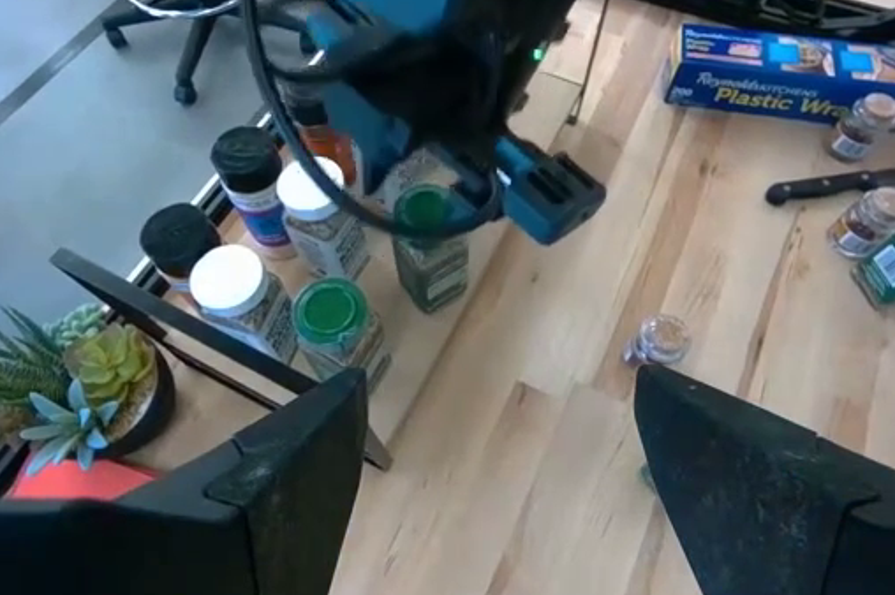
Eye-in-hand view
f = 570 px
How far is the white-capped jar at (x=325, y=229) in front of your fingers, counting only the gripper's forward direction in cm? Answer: About 28.4 cm along the axis.
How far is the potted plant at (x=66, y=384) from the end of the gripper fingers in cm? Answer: Approximately 39.9 cm.
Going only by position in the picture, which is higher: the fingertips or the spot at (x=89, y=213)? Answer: In the picture, the spot at (x=89, y=213) appears higher than the fingertips.
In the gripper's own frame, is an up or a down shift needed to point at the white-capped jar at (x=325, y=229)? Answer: It's down in the gripper's frame.
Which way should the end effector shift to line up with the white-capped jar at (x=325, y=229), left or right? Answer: I'm going with left.
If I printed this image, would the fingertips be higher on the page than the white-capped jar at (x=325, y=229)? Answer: No.
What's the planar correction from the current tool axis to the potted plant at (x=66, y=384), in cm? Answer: Move the gripper 27.5 cm to the left and 13.8 cm down.
